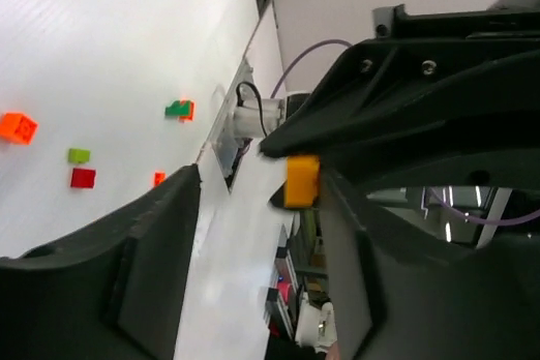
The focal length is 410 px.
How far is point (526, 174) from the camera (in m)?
0.16
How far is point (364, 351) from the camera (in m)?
0.09
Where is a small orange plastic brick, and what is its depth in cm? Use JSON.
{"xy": [17, 128], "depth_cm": 25.8}
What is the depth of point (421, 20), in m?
0.19
